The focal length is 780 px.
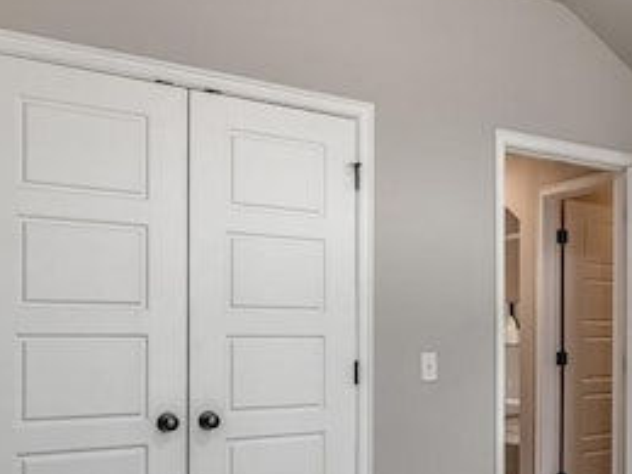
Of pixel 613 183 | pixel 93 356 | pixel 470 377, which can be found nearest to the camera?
pixel 93 356

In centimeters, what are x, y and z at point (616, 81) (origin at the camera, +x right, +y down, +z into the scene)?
(141, -73, 356)

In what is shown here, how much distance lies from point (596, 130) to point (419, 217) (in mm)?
1053

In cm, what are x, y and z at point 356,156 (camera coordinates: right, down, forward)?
(17, -29, 299)

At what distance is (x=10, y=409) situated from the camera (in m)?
2.42

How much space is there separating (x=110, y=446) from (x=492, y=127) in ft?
6.27

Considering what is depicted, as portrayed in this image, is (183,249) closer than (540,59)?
Yes

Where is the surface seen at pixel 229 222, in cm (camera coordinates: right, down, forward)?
(-27, -4, 276)

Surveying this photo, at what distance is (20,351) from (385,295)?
123cm

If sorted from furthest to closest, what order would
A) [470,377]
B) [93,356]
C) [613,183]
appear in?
[613,183], [470,377], [93,356]

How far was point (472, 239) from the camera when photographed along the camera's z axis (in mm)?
3161

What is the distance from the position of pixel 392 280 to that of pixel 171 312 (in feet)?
2.73

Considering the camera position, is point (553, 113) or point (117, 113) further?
point (553, 113)

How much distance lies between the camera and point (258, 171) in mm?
2828

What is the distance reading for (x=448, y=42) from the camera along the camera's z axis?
10.5ft

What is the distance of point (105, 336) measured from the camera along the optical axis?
255 cm

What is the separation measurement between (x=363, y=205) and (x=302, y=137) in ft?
1.07

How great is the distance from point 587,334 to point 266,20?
2.60m

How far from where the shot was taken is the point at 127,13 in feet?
8.89

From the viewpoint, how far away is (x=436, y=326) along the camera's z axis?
9.97 feet

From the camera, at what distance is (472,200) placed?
3.18 metres

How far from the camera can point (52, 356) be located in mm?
2481

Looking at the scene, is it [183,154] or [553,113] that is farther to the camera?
[553,113]
